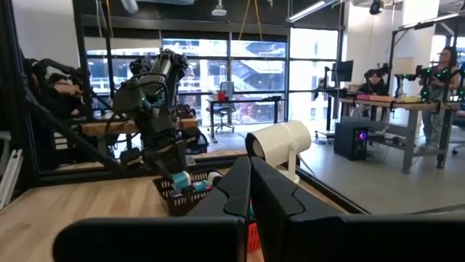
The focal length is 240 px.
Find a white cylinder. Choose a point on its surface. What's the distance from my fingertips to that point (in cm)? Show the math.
Where the fingertips would meet: at (254, 169), depth ≈ 10.9 cm
White cylinder: at (270, 141), depth ≈ 59.1 cm
Forward = object depth − fingertip depth = 59.1 − 10.9 = 48.2 cm
Right of the fingertips ≈ 8.8 cm
Down from the fingertips ≈ 1.3 cm
Straight-line distance = √(forward² + right² + down²) = √(48.2² + 8.8² + 1.3²) = 49.0 cm
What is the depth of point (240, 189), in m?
0.073
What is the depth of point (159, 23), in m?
3.773
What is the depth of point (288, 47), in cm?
450.3
